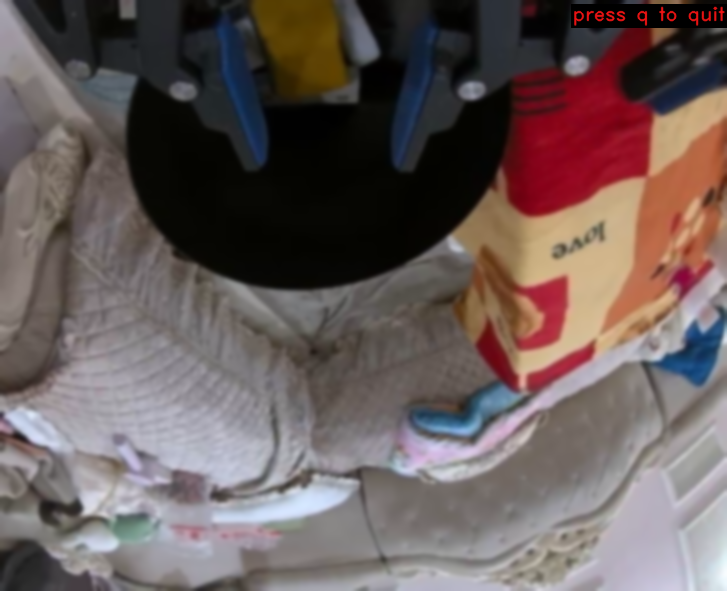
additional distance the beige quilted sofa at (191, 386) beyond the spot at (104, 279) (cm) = 17.8
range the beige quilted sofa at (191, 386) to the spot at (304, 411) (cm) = 50.0
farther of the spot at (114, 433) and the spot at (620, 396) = spot at (620, 396)
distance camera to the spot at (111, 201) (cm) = 48.3
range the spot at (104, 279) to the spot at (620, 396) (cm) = 191.4
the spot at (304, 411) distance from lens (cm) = 107.5
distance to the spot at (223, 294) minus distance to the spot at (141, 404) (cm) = 38.8
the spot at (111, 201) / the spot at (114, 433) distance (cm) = 43.1
